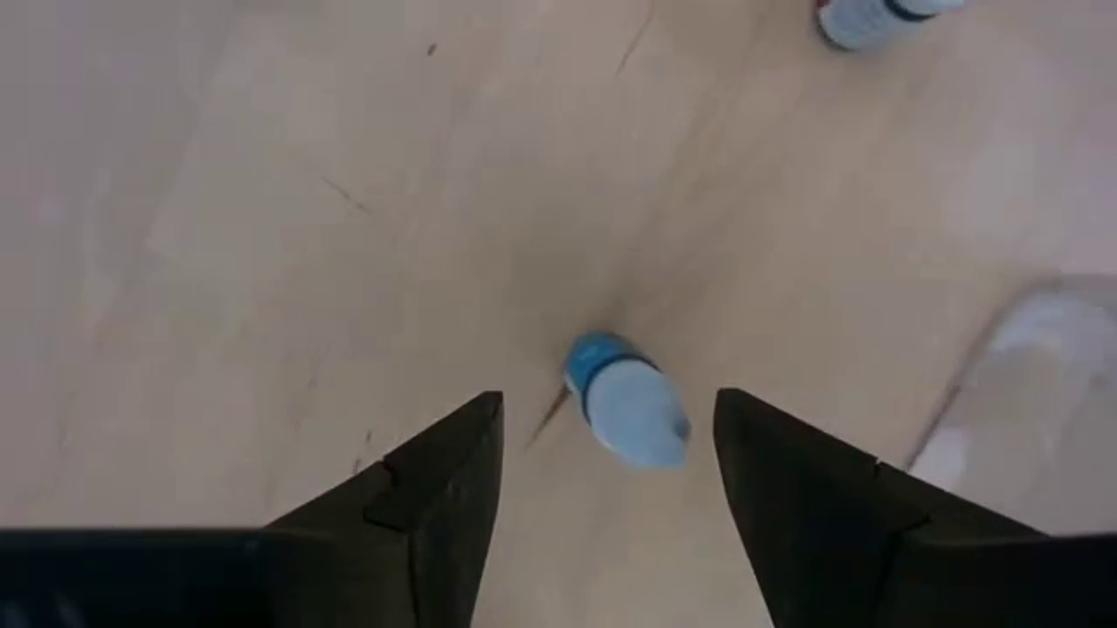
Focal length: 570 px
The width across the small blue-tipped bottle works out to 17mm.
